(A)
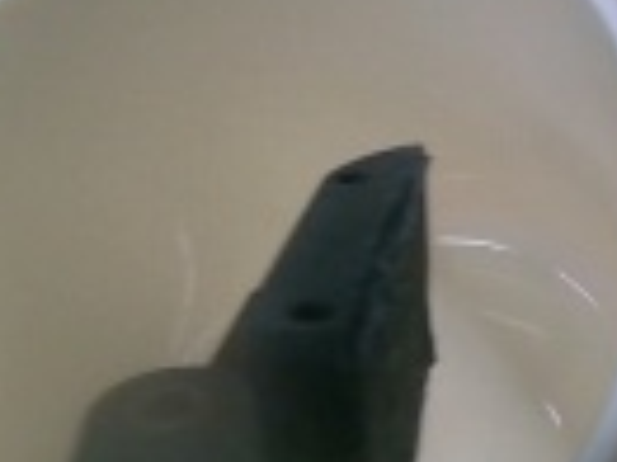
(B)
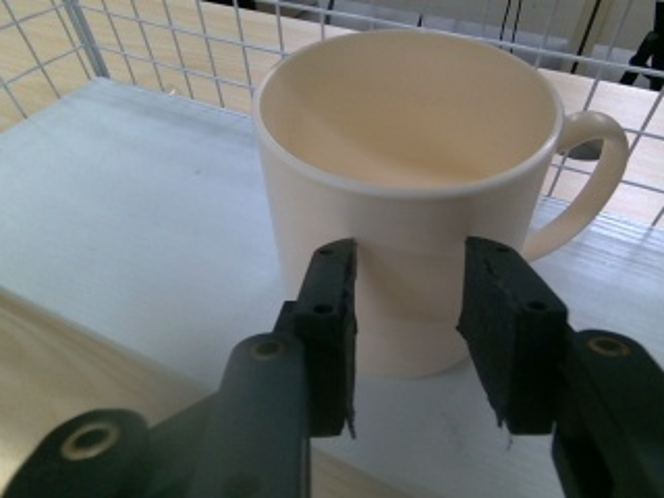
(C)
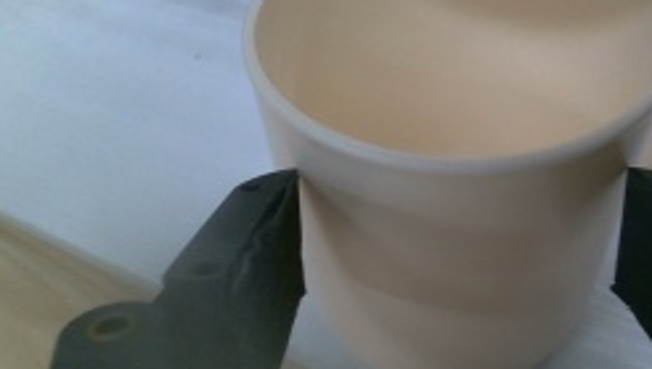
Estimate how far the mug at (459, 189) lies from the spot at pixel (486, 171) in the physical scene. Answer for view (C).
0.2 inches
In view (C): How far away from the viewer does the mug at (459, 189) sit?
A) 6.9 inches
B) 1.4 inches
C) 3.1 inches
C)
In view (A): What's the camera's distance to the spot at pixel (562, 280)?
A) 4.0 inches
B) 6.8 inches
B)
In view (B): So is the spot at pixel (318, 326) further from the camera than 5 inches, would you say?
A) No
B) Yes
A)
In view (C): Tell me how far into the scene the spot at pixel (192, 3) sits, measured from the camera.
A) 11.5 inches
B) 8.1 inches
A)
